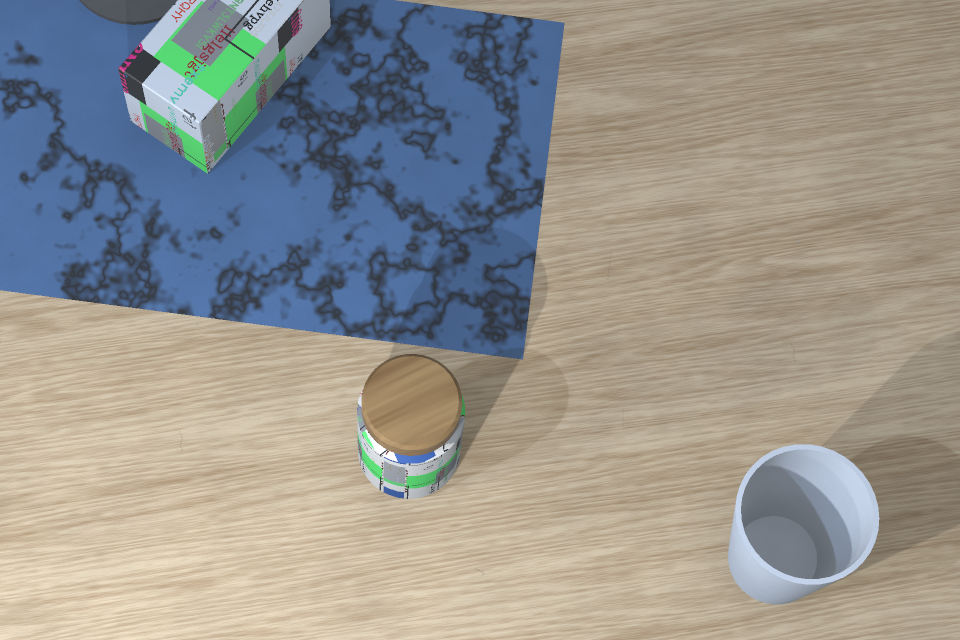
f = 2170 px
Work out how far the jar @ (410, 426) is from the cup @ (800, 523). (Unit: m) Number only.
0.25
is the camera less than 0.8 metres away from the jar @ (410, 426)
No
depth from camera for the cup @ (800, 523)
(Unit: m) Number only.
1.27
Distance between the spot at (444, 38) and the spot at (137, 635) please
(Unit: m) Number only.
0.42
Distance of the spot at (137, 635) from the lens (m)? Number only.
1.23
How far away from the viewer does the spot at (573, 460) sit (m)? Number only.
1.28
